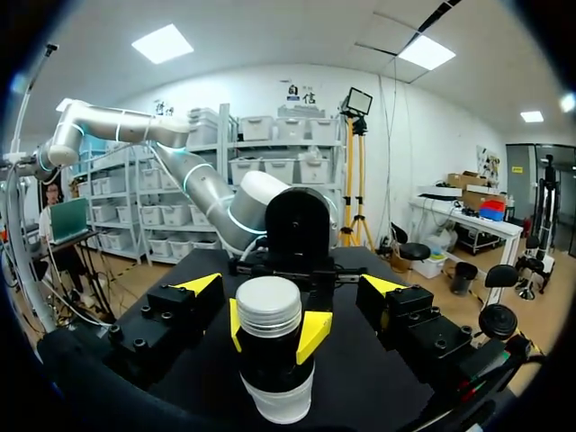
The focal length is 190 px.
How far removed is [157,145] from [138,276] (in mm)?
1827

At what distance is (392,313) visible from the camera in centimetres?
6.4

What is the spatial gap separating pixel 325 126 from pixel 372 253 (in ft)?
4.620

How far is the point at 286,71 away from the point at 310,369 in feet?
8.656

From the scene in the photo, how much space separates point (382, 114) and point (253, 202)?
8.093ft

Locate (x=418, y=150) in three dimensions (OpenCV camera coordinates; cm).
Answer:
(177.8, -87.7, 213.2)

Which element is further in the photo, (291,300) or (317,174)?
(317,174)

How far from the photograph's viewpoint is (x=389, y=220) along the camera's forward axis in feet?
7.651

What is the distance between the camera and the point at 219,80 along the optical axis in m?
1.896

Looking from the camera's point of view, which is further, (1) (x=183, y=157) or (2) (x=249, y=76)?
(2) (x=249, y=76)

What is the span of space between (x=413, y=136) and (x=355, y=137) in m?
0.963

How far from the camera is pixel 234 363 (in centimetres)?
21.4

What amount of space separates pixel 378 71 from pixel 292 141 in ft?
5.644

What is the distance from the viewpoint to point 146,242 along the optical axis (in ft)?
5.623

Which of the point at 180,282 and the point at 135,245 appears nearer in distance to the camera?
the point at 180,282

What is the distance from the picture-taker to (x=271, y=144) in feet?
5.559

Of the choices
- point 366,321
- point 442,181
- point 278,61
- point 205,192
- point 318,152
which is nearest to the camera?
point 366,321

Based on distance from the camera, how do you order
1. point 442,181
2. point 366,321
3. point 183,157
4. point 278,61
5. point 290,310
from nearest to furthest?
point 290,310, point 366,321, point 183,157, point 278,61, point 442,181

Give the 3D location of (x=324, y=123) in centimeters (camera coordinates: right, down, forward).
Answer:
(30.3, -85.0, 164.8)

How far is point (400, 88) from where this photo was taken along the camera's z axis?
77.07 inches

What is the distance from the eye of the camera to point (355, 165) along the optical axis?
2.104 meters

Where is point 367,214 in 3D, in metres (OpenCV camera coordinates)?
(0.962, 0.020, 2.299)

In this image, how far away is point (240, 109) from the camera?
2.013 meters
